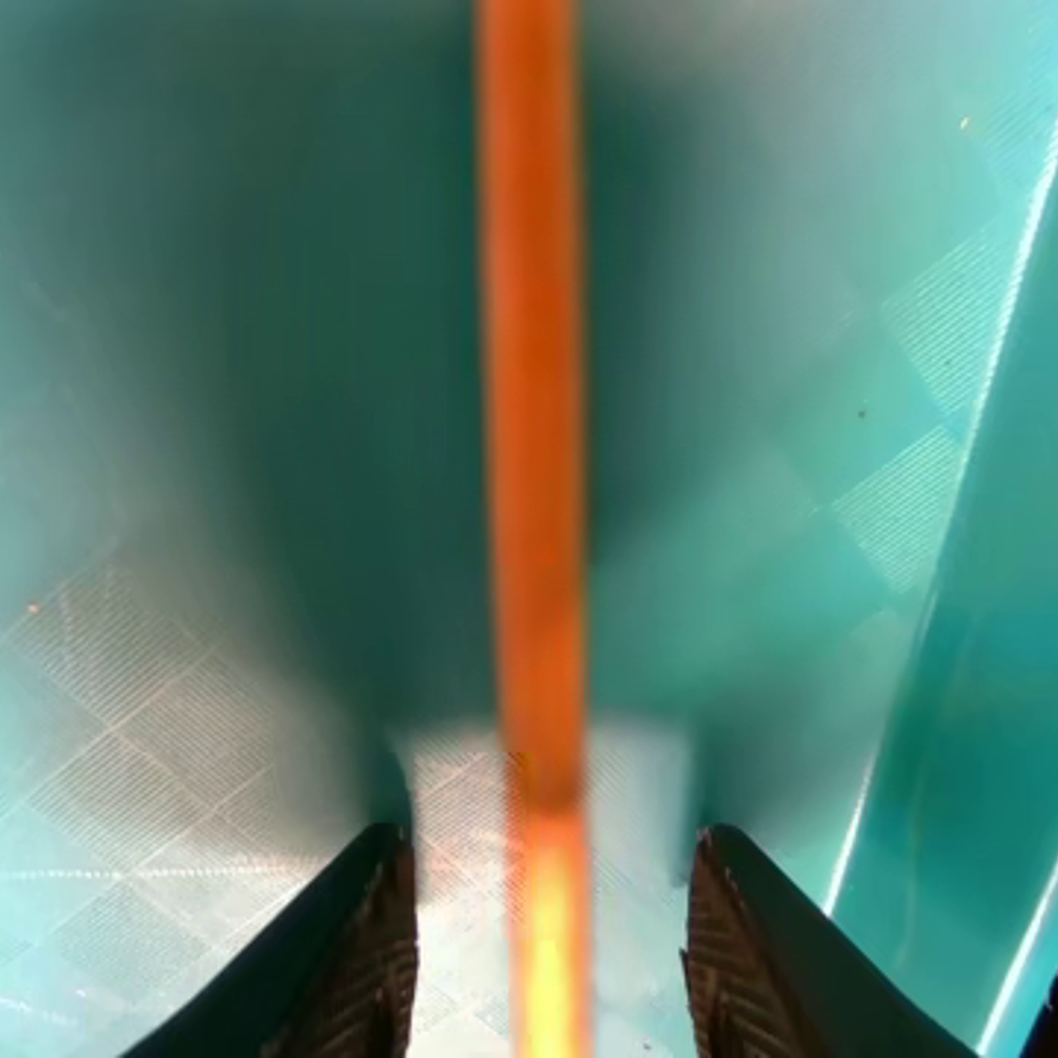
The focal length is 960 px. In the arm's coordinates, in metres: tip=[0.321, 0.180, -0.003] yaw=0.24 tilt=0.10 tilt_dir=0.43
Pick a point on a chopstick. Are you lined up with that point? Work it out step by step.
Chopstick: pixel (530, 383)
Where the gripper would land: (544, 875)
Offset right in the image ~ -0.001 m
Offset up in the image ~ 0.050 m
Image right, in the arm's axes = (cos(yaw), sin(yaw)) = (cos(0.24), sin(0.24)) = (0.971, 0.238)
Image up, in the arm's axes = (-sin(yaw), cos(yaw)) = (-0.238, 0.971)
Move = offset right * image right + offset up * image up = -0.001 * (0.971, 0.238) + 0.050 * (-0.238, 0.971) = (-0.013, 0.048) m
Goal = tip + move = (0.321, 0.180) + (-0.013, 0.048) = (0.308, 0.228) m
Distance to move = sqrt((-0.013)**2 + 0.048**2) = 0.050 m
Lined up (within 0.02 m)? 0.050 >= 0.02, so no
